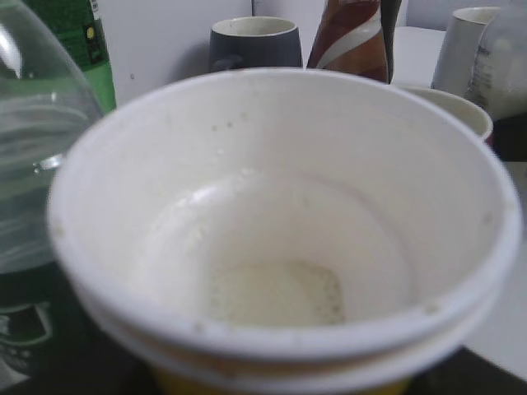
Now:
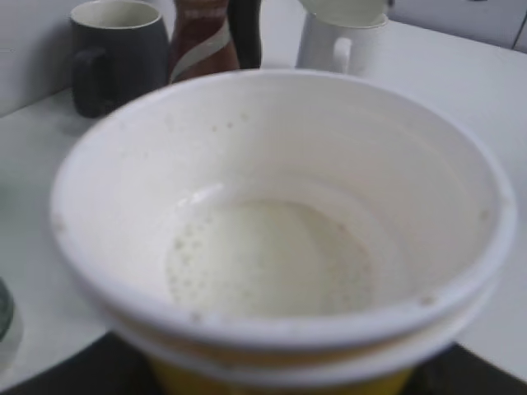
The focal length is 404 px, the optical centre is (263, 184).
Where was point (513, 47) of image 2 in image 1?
out of view
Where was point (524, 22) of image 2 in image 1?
out of view
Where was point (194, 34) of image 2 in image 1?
[344, 23]
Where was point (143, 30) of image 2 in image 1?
[279, 38]
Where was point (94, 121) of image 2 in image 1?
hidden
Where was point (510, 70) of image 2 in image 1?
out of view
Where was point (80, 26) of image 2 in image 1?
[219, 35]
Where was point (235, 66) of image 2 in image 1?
[383, 59]
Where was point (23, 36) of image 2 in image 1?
[166, 51]
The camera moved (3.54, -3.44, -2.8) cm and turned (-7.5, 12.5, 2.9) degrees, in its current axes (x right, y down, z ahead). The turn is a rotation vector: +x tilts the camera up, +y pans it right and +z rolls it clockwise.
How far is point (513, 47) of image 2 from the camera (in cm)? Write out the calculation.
Same point in image 1: out of view, so can't triangulate
Depth by eye: about 62.3 cm
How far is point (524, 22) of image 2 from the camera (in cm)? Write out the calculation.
Same point in image 1: out of view, so can't triangulate
Depth by eye: about 60.4 cm
